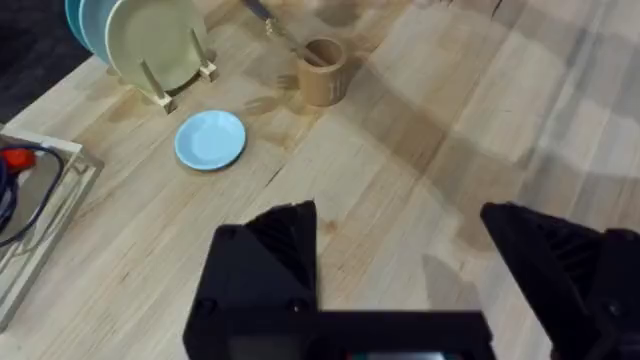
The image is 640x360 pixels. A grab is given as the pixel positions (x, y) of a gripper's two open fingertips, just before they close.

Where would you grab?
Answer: [[174, 160], [248, 127]]

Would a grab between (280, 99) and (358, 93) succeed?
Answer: No

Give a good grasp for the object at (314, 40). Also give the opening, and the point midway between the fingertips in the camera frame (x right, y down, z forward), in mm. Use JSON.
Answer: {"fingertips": [[288, 72], [354, 71]], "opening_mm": 78, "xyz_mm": [5, -132, 430]}

